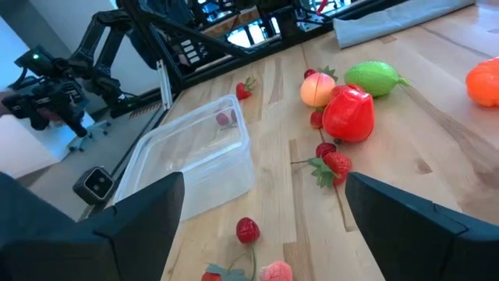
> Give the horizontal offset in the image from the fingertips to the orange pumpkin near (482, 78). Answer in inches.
9 inches to the right, approximately.
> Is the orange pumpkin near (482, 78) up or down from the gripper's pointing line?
Go up.
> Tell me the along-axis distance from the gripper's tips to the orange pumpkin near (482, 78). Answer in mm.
Approximately 161 millimeters.
